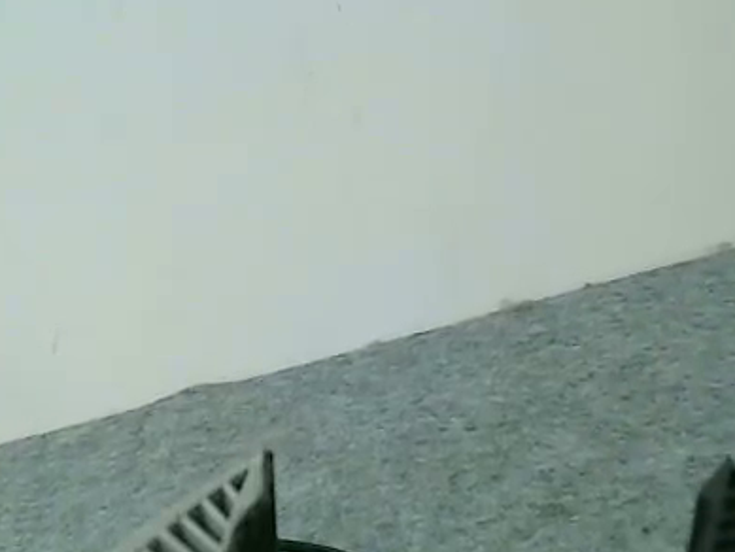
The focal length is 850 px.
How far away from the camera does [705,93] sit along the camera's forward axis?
0.439m

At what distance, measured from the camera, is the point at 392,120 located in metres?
0.436

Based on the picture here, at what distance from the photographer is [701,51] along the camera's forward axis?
0.429 m

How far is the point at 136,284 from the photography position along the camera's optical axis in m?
0.461

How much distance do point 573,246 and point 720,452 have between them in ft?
0.565

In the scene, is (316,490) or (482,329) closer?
(316,490)

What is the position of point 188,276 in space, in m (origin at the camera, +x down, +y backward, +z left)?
(0.001, -0.462, 0.097)

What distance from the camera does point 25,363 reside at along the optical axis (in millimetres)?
474

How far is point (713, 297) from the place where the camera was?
0.434m

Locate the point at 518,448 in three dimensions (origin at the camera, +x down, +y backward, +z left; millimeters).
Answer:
(74, -360, -64)

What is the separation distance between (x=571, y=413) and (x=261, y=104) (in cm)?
20.9

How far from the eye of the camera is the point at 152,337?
475 millimetres

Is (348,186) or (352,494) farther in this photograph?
(348,186)

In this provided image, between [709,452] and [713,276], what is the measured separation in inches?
5.98

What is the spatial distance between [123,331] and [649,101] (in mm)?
303

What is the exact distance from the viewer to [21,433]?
0.485m
